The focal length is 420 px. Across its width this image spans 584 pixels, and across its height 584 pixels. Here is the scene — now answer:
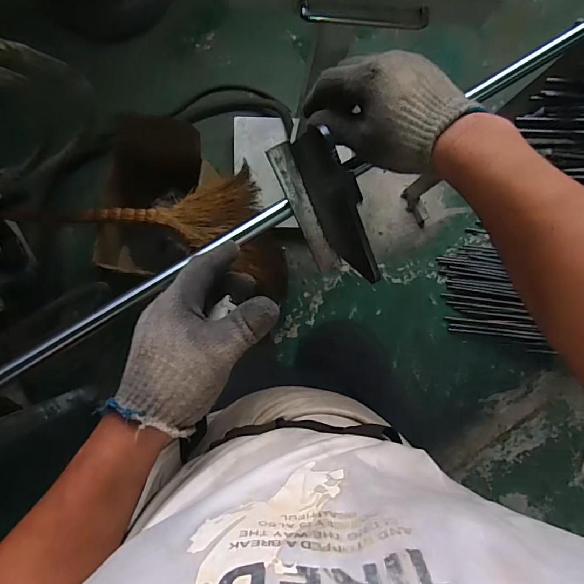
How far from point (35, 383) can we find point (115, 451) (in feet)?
3.810

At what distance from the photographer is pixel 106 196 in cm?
128.5

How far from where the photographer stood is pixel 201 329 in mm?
324

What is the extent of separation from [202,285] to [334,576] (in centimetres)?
22.6

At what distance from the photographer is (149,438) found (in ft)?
1.029

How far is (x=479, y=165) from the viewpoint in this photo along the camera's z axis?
1.087 ft

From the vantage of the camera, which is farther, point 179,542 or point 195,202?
point 195,202

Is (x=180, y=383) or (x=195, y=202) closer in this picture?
(x=180, y=383)

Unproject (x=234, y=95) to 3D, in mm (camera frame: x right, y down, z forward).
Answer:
(-213, -729, 1573)

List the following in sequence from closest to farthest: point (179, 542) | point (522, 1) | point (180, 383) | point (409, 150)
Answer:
point (179, 542) → point (180, 383) → point (409, 150) → point (522, 1)

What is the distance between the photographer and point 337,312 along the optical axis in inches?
59.84

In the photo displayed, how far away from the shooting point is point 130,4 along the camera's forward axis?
55.66 inches

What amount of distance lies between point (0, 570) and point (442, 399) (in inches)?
58.85

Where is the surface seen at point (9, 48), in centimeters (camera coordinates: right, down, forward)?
(-49.1, -42.3, 73.7)

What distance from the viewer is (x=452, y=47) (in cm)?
158.1

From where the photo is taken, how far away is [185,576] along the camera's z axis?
20.7 cm

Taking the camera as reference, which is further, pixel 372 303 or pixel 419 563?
pixel 372 303

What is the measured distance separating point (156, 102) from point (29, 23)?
1.964 ft

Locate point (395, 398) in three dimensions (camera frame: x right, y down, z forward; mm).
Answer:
(368, 378, 1510)

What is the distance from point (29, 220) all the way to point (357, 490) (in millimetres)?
1392

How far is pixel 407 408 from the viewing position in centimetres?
153.0

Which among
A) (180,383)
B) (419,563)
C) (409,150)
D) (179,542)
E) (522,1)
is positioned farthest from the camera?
(522,1)

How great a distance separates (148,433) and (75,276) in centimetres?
125.9
